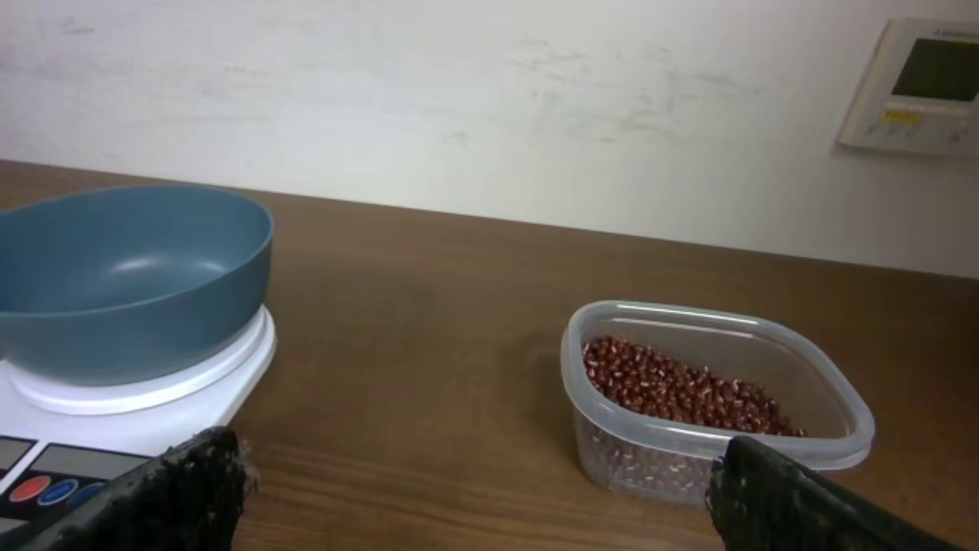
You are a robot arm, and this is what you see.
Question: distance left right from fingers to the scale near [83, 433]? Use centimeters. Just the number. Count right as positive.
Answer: -21.9

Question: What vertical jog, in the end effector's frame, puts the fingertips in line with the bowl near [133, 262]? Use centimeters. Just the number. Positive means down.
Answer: 7.1

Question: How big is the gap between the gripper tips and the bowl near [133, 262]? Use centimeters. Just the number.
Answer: 37.5

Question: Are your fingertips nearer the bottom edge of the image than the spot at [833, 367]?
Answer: yes

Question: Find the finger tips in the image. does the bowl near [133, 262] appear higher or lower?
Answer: higher

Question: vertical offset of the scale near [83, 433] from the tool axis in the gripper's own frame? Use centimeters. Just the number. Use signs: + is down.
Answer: 11.8

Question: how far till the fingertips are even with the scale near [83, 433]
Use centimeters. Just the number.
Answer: 13.4

